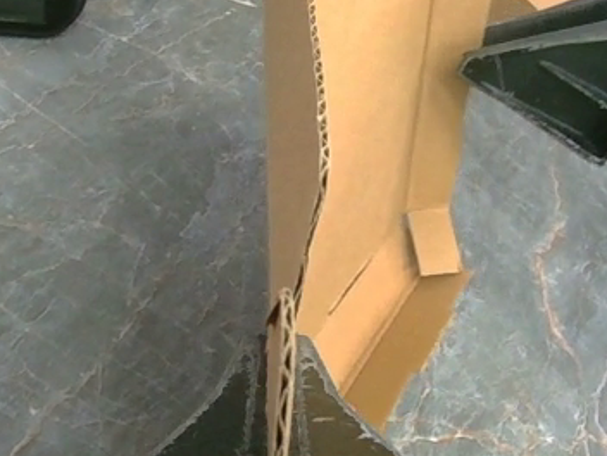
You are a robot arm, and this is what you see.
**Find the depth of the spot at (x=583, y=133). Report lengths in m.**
The spot at (x=583, y=133) sits about 0.351 m away.

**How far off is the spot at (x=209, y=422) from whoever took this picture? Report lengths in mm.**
Around 98 mm.

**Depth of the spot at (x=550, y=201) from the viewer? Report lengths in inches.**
It's 22.3 in away.

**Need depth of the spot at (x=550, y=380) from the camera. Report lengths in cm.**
Its depth is about 45.1 cm.

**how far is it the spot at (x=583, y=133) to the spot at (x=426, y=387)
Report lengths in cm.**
~15.1 cm

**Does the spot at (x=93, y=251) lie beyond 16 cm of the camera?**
Yes

